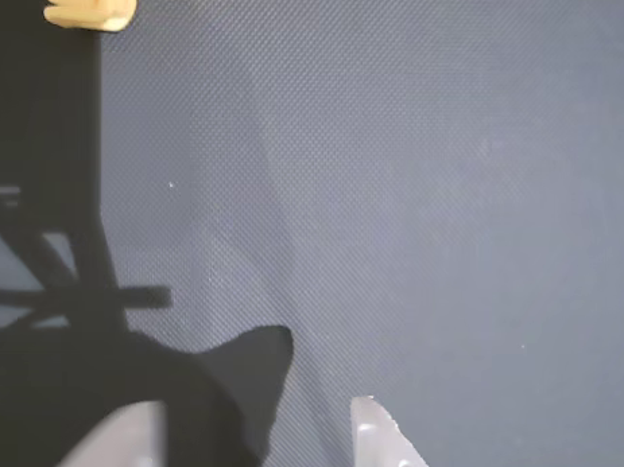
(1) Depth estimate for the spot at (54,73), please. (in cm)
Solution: 13.5 centimetres.
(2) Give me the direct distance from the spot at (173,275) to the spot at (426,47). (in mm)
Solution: 65 millimetres.
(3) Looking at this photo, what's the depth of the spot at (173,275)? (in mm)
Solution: 142 millimetres.
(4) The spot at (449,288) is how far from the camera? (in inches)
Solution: 5.6 inches.
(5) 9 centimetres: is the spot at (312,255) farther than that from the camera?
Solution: Yes.
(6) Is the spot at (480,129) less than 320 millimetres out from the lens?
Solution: Yes.
